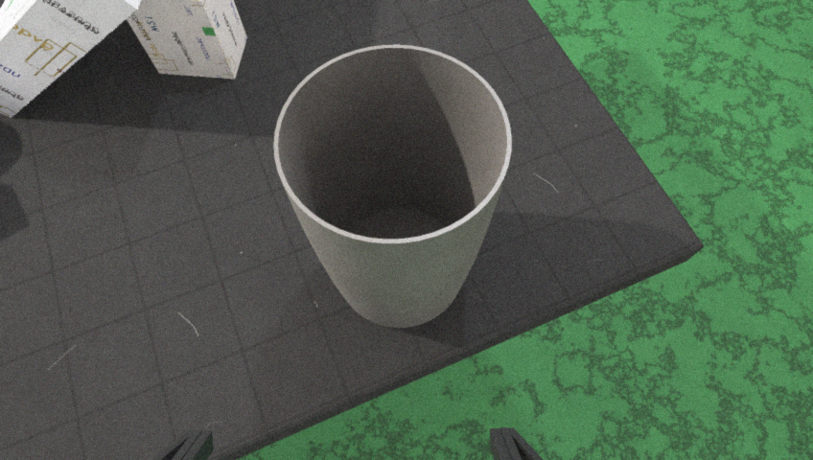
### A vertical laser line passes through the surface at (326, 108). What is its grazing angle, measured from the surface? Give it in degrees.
1°

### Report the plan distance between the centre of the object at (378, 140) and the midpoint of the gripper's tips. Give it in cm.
12 centimetres

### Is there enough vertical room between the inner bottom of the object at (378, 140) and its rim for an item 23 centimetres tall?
no

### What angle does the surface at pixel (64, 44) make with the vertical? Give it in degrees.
0°

